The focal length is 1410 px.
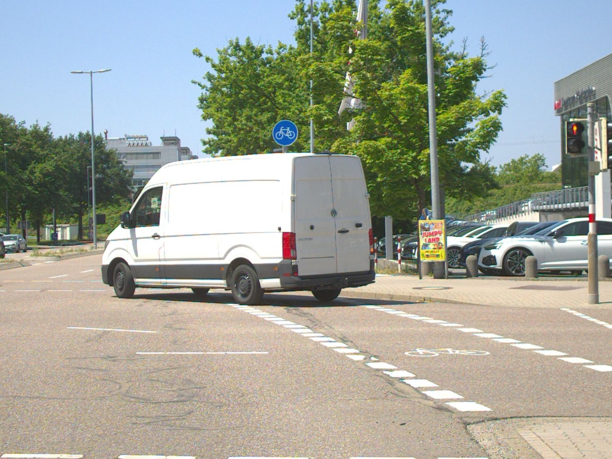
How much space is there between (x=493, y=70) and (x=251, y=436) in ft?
82.0

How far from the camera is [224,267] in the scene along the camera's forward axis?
2408 cm

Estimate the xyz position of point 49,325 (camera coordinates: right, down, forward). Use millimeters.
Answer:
(-3497, 1300, 19130)

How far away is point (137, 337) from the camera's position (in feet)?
55.6

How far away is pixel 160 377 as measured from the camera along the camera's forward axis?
12779mm

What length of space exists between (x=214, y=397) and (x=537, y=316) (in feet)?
32.1

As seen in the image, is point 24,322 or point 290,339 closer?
point 290,339

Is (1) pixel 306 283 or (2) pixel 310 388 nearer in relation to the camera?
(2) pixel 310 388

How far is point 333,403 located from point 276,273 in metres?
12.0

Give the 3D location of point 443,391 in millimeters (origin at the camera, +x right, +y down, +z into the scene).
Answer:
(1153, 1349, 11835)

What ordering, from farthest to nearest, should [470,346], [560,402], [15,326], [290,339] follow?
[15,326], [290,339], [470,346], [560,402]

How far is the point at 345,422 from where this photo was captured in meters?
10.1

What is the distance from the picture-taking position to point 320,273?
2232 centimetres

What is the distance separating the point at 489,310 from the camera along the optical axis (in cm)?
2153

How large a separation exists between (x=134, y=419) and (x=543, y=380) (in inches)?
164

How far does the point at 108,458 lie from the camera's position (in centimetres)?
861

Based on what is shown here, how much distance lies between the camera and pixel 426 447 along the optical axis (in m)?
9.11

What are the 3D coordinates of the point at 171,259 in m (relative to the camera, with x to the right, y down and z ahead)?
(-2.41, 0.54, 25.23)

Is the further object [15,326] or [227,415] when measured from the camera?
[15,326]

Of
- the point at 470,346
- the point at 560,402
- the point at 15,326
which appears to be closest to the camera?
the point at 560,402

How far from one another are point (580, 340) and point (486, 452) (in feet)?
25.4

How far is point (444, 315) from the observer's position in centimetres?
2059

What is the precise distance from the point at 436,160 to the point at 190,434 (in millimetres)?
23163
